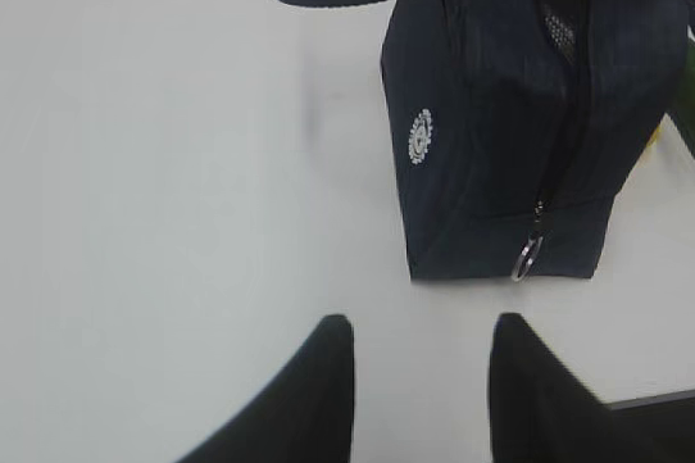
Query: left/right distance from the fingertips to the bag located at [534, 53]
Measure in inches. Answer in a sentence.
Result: Relative to the jaws, the side-to-side position of the bag located at [534, 53] is 2.1 in to the right.
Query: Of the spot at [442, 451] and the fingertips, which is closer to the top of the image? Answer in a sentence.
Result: The fingertips are nearer the top of the image than the spot at [442, 451].
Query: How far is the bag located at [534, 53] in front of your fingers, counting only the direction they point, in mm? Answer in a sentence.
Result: The approach-axis offset between the TCP and the bag located at [534, 53] is 195 mm.
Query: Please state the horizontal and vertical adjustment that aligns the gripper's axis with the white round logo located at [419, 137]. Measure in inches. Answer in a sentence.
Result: It's 0.1 in to the right and 1.4 in down in the gripper's frame.
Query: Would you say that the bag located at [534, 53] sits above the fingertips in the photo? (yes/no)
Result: Yes.
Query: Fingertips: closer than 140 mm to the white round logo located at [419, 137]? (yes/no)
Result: No
